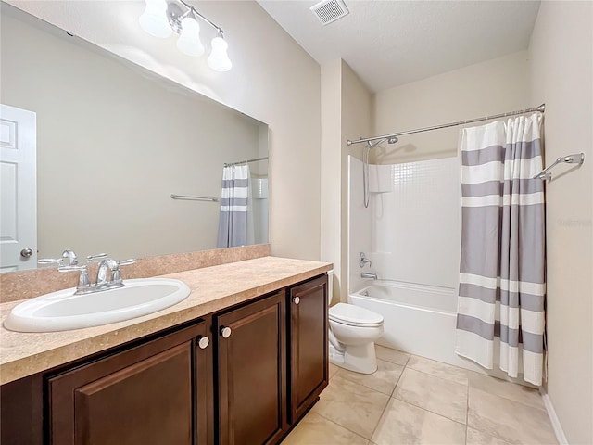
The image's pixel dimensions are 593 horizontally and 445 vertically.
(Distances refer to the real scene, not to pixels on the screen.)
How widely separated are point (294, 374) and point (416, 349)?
1415 mm

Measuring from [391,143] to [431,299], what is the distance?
5.50 ft

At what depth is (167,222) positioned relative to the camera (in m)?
1.33

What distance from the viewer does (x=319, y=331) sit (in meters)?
1.51

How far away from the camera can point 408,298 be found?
2809 millimetres

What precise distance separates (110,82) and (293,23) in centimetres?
149

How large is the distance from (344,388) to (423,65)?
9.60ft

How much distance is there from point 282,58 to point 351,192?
51.1 inches

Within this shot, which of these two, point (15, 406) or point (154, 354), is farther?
point (154, 354)

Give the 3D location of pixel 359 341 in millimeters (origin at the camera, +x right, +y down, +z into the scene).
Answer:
(447, 851, 1874)

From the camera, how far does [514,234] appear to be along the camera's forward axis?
5.86 ft

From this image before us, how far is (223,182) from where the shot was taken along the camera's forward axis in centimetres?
161

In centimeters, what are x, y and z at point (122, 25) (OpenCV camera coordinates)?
(-77, -88, 117)

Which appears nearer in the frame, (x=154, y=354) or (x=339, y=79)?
(x=154, y=354)

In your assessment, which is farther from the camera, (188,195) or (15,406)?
(188,195)

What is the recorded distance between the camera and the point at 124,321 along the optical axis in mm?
691

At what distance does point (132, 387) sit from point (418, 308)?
2126 mm

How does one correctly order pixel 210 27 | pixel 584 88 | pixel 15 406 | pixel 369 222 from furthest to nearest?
pixel 369 222 → pixel 210 27 → pixel 584 88 → pixel 15 406

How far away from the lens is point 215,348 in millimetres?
920

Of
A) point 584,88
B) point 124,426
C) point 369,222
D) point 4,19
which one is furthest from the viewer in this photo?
point 369,222

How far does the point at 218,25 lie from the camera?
62.1 inches

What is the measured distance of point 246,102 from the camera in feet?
5.81

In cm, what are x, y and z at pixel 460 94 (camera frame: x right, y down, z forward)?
(166, -129, 264)
